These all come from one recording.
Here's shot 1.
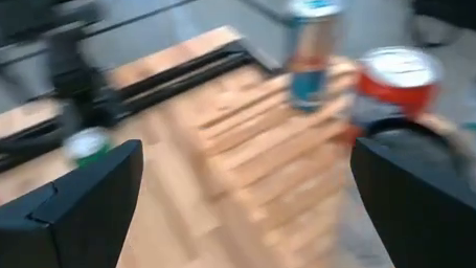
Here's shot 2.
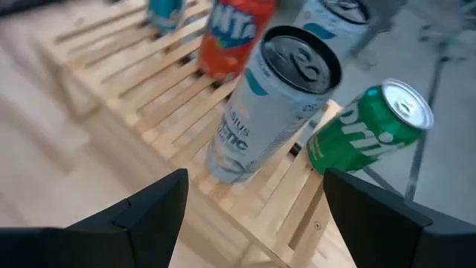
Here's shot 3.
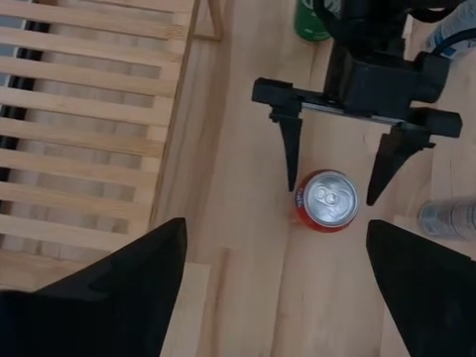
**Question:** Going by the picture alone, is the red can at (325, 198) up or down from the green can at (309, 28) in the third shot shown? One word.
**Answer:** down

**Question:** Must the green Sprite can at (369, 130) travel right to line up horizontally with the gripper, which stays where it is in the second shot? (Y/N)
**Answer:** N.

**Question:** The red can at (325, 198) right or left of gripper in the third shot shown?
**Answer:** right

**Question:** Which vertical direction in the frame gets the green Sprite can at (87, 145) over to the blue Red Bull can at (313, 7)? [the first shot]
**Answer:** up

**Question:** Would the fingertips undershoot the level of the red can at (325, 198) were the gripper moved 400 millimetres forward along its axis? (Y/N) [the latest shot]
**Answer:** N.

